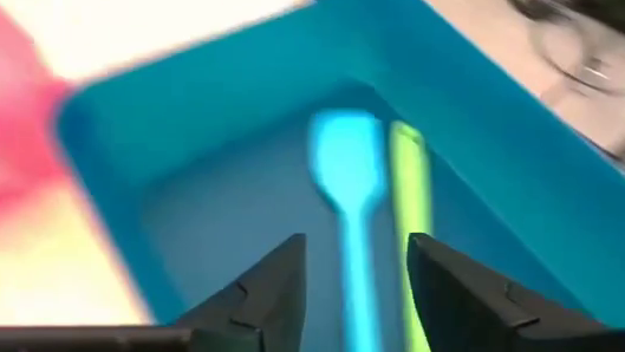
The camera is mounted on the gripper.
Is point 513,274 more than 50 cm from where the picture was taken? Yes or no?
=> No.
How much is the distance from point 158,238 to point 158,293? Use cm.
=> Approx. 2.8 cm.
Tell me the distance between the camera and point 86,138. Use cm.
=> Approx. 16.4 cm.
How distant is point 513,274 from point 86,138? Use cm.
=> Approx. 22.3 cm.
Can you tell how far point 158,293 is from the camera? Use cm.
=> Approx. 17.9 cm.
